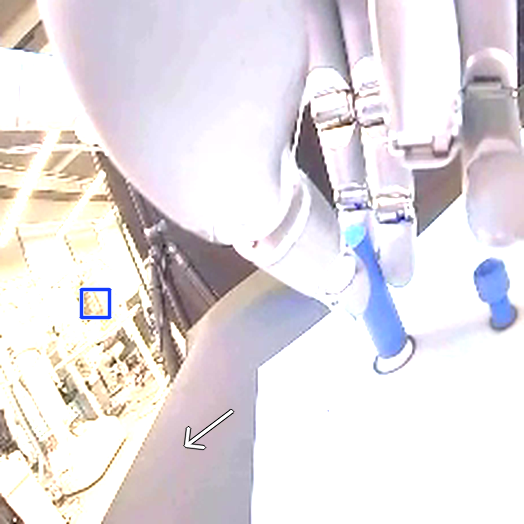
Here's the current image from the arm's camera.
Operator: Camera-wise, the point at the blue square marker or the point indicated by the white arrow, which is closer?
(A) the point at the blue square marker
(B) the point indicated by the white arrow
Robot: B
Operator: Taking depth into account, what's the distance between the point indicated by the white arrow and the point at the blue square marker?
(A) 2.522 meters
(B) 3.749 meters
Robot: B
